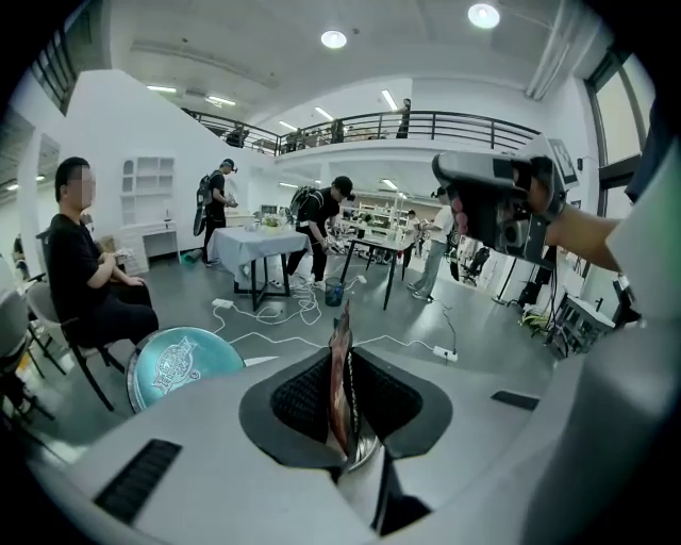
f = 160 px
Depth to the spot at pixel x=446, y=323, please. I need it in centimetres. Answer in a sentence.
The spot at pixel x=446, y=323 lies at roughly 188.5 cm from the camera.

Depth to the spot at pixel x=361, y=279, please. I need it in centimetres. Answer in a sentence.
The spot at pixel x=361, y=279 lies at roughly 295.6 cm from the camera.

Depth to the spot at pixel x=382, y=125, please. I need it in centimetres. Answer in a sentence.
The spot at pixel x=382, y=125 lies at roughly 355.9 cm from the camera.

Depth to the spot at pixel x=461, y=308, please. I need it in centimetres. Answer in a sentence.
The spot at pixel x=461, y=308 lies at roughly 229.4 cm from the camera.

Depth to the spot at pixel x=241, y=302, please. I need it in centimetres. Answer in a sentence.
The spot at pixel x=241, y=302 lies at roughly 175.7 cm from the camera.

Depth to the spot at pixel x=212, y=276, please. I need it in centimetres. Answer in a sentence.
The spot at pixel x=212, y=276 lies at roughly 222.8 cm from the camera.

